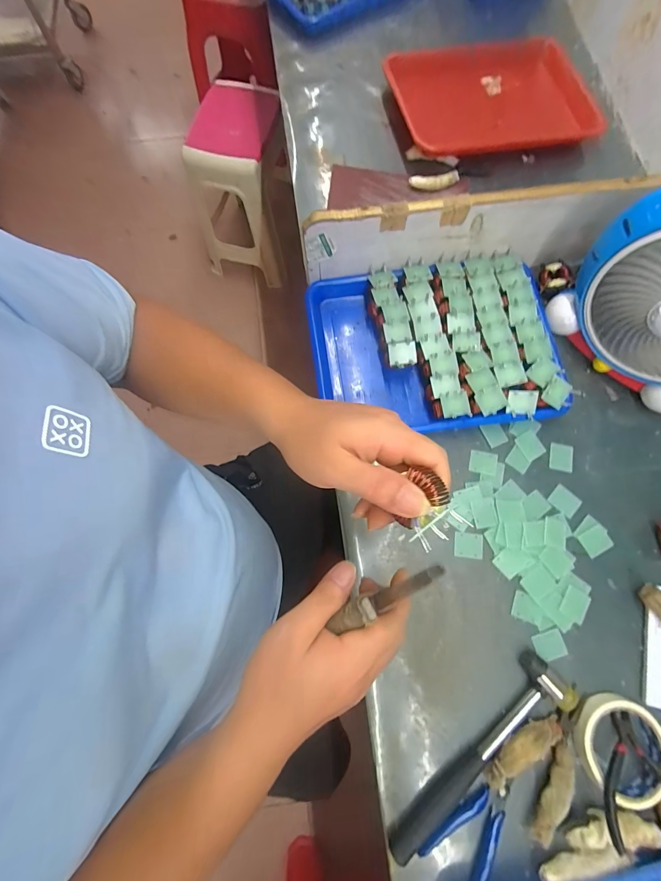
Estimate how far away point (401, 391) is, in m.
0.47
